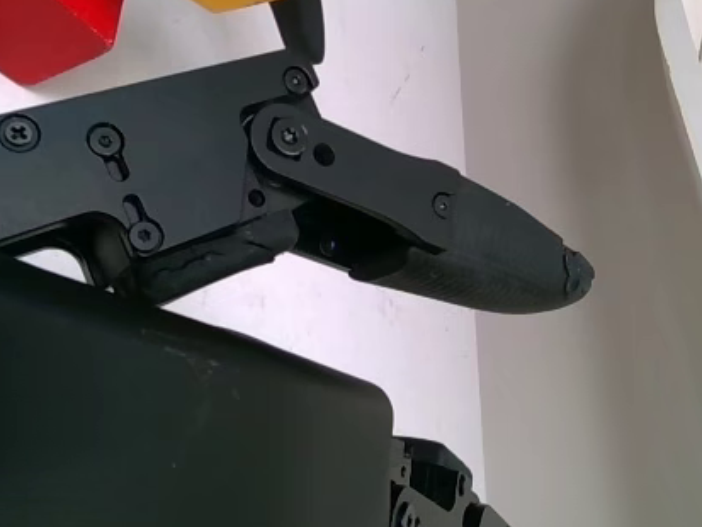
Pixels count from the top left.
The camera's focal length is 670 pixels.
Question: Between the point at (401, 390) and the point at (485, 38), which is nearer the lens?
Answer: The point at (401, 390) is the nearer one.

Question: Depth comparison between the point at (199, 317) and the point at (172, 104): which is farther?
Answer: The more distant is the point at (199, 317).

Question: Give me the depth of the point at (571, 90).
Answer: Its depth is about 97.7 cm.

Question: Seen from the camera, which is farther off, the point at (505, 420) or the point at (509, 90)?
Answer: The point at (509, 90) lies farther out.

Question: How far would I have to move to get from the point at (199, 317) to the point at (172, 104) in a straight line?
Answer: I'd say 23.7 cm.

